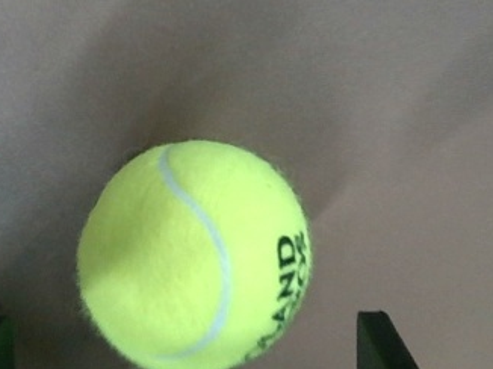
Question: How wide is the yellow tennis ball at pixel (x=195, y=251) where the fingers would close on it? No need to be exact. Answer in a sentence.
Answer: The width of the yellow tennis ball at pixel (x=195, y=251) is 63 millimeters.

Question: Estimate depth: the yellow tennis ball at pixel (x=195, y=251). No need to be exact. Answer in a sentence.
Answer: In this image, the depth of the yellow tennis ball at pixel (x=195, y=251) is roughly 148 millimeters.

